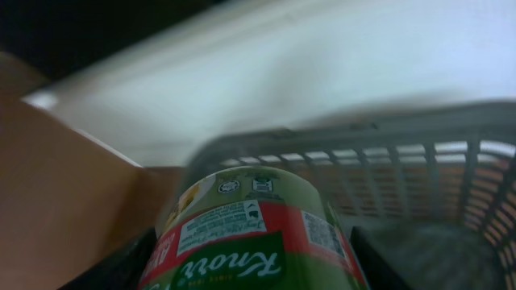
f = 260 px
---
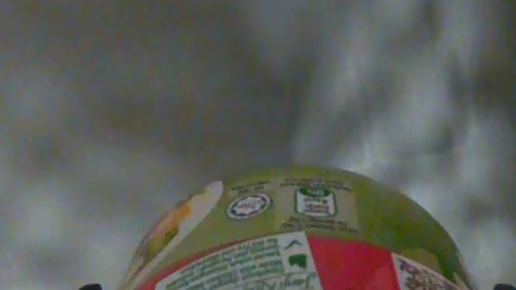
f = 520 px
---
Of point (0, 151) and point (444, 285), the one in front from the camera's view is point (444, 285).
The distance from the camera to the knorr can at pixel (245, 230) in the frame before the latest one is six centimetres.
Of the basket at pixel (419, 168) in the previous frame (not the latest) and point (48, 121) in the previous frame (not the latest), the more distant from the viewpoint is point (48, 121) in the previous frame (not the latest).
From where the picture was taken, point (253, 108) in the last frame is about fourteen centimetres away.
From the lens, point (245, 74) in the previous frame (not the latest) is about forty-three centimetres away.
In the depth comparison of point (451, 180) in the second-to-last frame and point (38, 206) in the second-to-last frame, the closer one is point (451, 180) in the second-to-last frame.
